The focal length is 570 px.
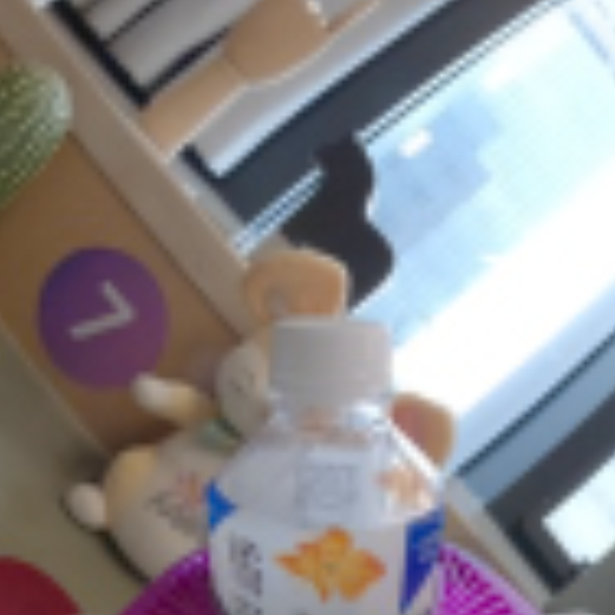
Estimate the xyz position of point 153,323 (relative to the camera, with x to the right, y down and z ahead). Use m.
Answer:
(-0.125, 0.013, 0.456)

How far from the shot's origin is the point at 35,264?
44.8cm

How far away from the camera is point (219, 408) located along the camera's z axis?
410 mm

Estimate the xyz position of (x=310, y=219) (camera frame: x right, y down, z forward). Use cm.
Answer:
(0.3, -8.0, 51.7)

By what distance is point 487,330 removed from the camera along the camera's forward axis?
3.740 feet

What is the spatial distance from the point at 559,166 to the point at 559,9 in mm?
354

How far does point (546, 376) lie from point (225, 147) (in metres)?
0.84

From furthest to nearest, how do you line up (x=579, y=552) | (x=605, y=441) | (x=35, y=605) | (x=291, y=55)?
(x=579, y=552), (x=605, y=441), (x=291, y=55), (x=35, y=605)

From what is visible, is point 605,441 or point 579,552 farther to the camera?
point 579,552

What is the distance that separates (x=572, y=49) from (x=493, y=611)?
4.079ft

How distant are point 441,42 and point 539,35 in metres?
0.29

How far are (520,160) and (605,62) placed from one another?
330 mm

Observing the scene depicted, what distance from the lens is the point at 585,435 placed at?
1023 mm

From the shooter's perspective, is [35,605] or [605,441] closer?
[35,605]

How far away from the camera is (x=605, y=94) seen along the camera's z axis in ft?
3.50

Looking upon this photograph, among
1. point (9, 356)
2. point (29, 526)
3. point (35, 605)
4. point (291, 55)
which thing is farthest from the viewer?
point (291, 55)

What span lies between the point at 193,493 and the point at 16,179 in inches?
10.32

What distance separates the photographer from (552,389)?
3.836 ft

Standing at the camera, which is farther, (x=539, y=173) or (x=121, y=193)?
(x=539, y=173)

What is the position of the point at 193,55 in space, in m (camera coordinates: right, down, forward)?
(-0.161, -0.353, 0.739)

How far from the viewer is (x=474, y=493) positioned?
42.65 inches

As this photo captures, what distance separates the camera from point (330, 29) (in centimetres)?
53.9

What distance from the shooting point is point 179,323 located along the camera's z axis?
456mm
